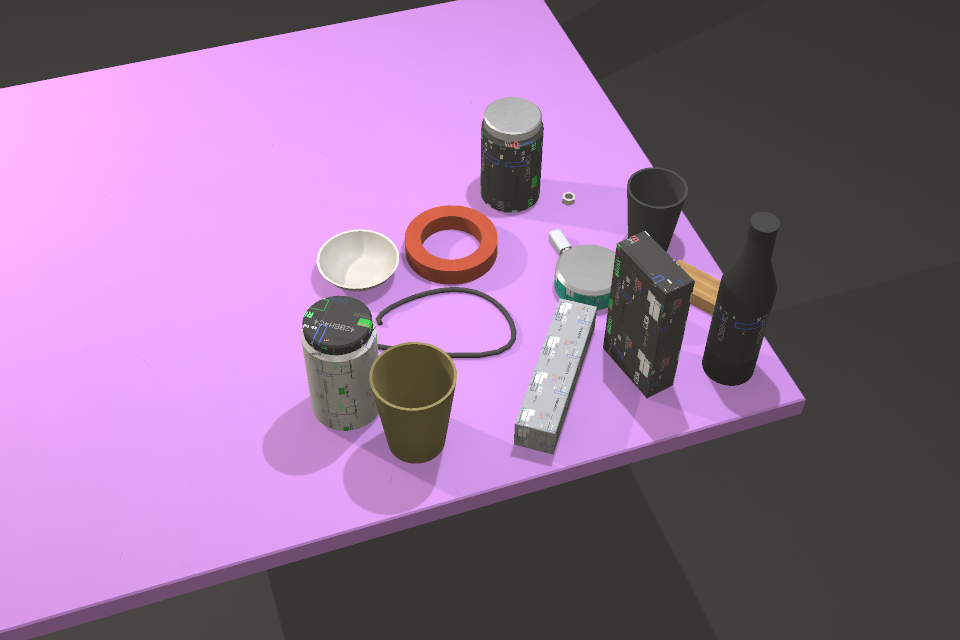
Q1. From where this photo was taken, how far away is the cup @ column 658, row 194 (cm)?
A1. Roughly 151 cm.

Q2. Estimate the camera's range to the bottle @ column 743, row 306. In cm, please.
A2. Roughly 128 cm.

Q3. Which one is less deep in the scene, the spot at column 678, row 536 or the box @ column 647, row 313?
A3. The box @ column 647, row 313.

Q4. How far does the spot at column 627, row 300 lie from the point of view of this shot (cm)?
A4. Roughly 132 cm.

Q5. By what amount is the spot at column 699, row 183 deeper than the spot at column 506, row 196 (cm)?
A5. Roughly 124 cm.

